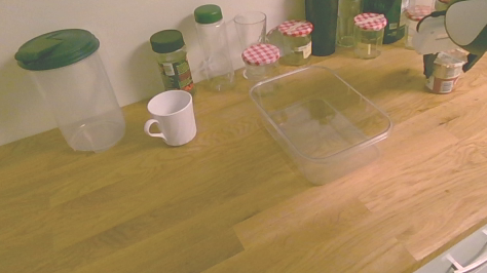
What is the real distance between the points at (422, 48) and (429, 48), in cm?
1.5
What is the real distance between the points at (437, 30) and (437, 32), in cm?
0.6
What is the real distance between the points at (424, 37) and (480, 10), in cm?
19.9
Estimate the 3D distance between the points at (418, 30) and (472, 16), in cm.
19.0
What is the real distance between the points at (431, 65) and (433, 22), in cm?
12.4
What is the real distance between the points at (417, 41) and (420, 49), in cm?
1.8
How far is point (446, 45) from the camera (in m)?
0.774
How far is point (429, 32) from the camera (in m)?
0.734
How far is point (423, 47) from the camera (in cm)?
76.7
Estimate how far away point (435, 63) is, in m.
0.827
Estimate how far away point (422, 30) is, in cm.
74.2
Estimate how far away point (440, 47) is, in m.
0.776
